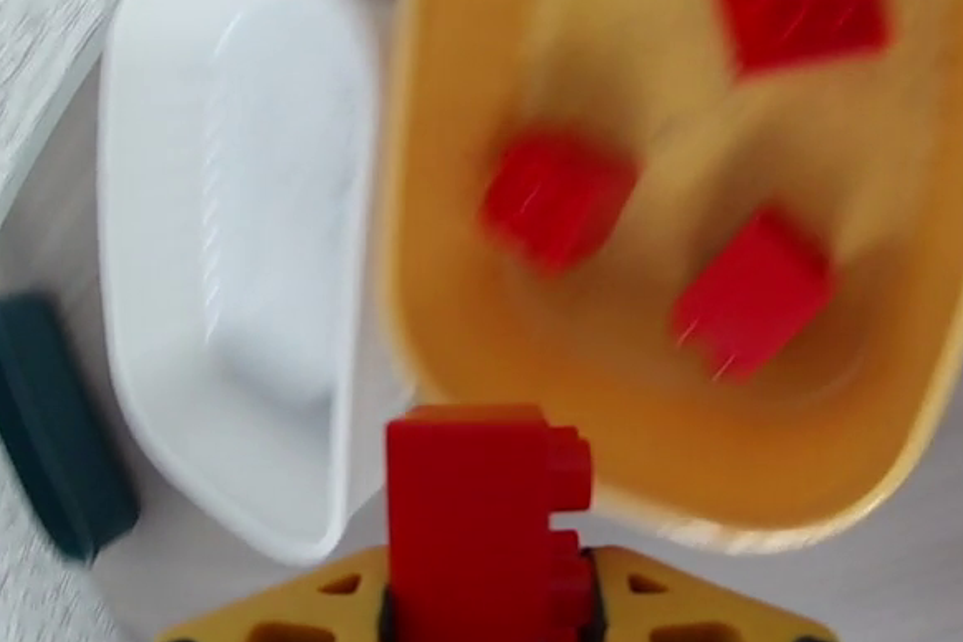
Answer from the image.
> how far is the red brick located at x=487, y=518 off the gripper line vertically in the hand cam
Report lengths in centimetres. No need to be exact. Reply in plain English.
That's 2 centimetres up, gripper frame.
